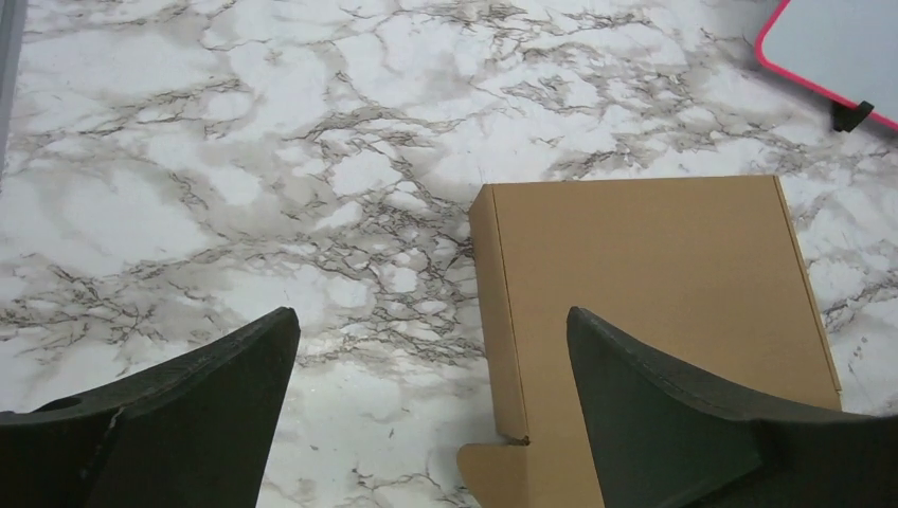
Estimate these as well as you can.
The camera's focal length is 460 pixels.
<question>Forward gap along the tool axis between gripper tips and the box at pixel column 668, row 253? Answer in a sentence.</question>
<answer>The approach-axis offset between the TCP and the box at pixel column 668, row 253 is 145 millimeters.</answer>
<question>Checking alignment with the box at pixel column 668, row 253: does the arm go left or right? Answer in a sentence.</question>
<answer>With the gripper as reference, the box at pixel column 668, row 253 sits to the right.</answer>
